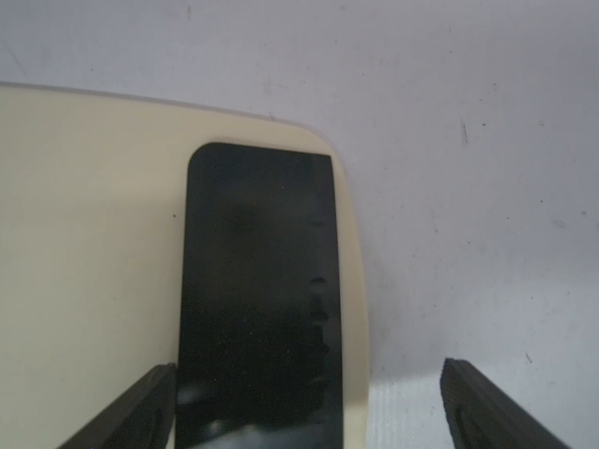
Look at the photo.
- Is the cutting board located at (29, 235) sitting left or right of the fingertips?
Options: right | left
- left
- Relative to the gripper, how far over to the left or right is the knife? Measure in millimeters.
- Left 13 millimeters
- How much do I need to move up or down, in my own frame, to center the gripper on the knife?
Options: down 22 millimeters | up 22 millimeters
- up 22 millimeters
- Robot, how far forward along the approach axis is the cutting board from your fingertips? Measure in millimeters.
- 20 millimeters
- Along the approach axis only, how far from the fingertips to the knife?
Options: 40 millimeters | 18 millimeters
- 18 millimeters
